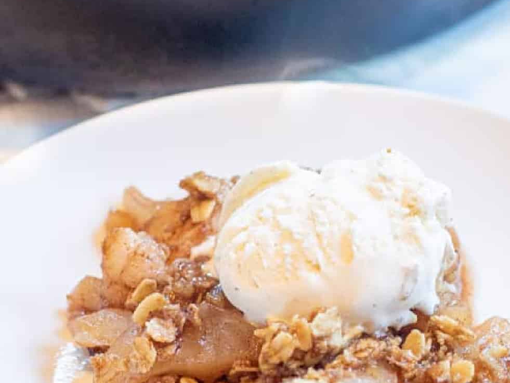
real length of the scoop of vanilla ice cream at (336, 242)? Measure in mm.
56 mm
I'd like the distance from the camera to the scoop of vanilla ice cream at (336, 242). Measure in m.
0.361 m
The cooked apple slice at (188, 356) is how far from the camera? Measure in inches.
14.2 in
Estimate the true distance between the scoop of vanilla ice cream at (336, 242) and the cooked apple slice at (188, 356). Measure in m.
0.045 m
